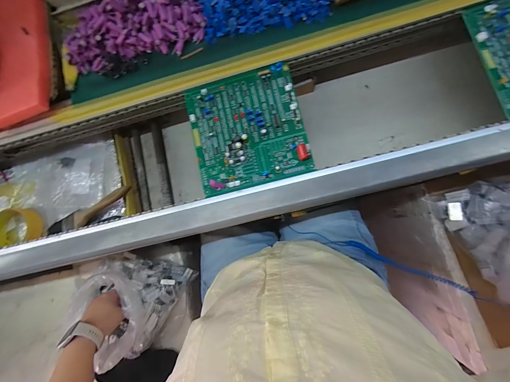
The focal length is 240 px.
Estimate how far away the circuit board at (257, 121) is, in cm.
38.3
